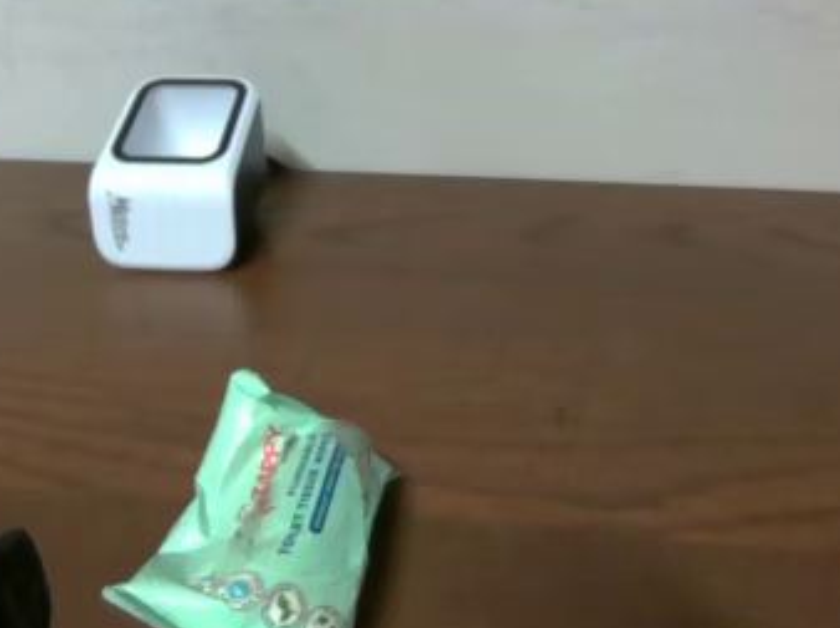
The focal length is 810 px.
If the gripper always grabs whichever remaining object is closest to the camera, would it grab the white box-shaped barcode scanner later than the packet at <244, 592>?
Yes.
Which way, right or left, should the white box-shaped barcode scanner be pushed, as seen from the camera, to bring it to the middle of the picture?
Right.
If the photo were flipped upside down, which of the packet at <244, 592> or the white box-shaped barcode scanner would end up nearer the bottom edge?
The white box-shaped barcode scanner.
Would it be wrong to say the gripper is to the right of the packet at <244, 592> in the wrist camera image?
No.
